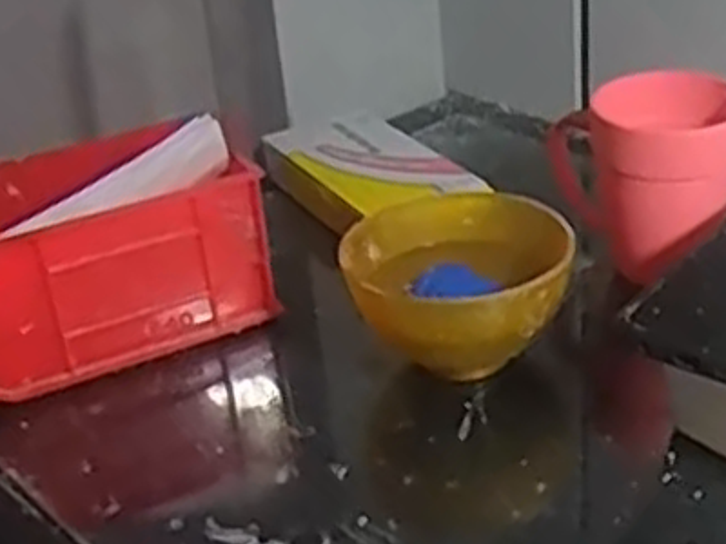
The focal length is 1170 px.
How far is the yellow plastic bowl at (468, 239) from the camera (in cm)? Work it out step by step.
Edge pixels: (337, 256), (576, 256)
True span ≈ 11.8 cm
Apparent span = 576 − 337 = 239 px
Distance from the camera = focal length × true span / apparent span = 1170 × 11.8 / 239 = 57.8 cm
